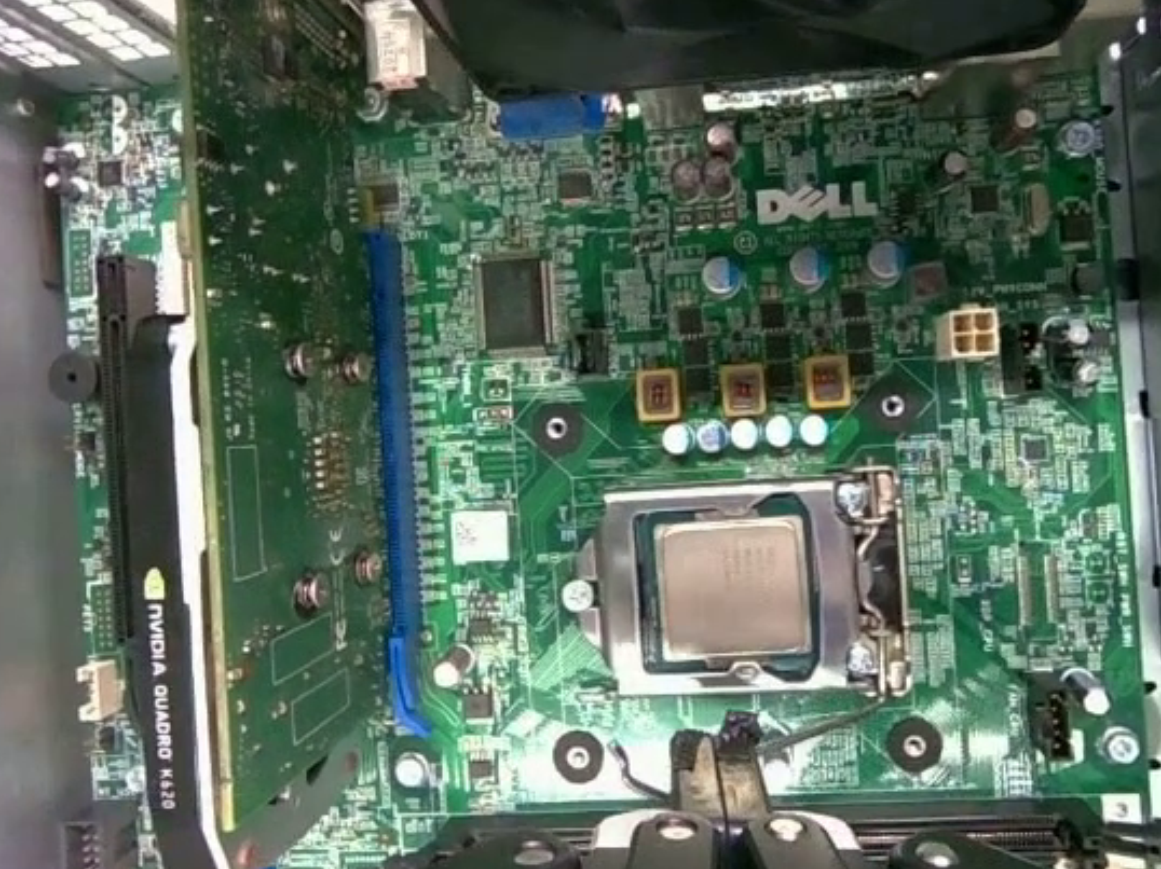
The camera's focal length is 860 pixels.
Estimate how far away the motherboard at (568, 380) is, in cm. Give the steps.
Real size ~ 24.0 cm
Endpoints: (77, 413), (1117, 344)
Apparent size = sqrt((1117 - 77)**2 + (413 - 344)**2) = 1042 px
Depth = focal length * real size / apparent size = 860 * 24.0 / 1042 = 19.8 cm
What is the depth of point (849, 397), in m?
0.18
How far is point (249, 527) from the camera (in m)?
0.13
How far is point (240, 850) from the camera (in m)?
0.13
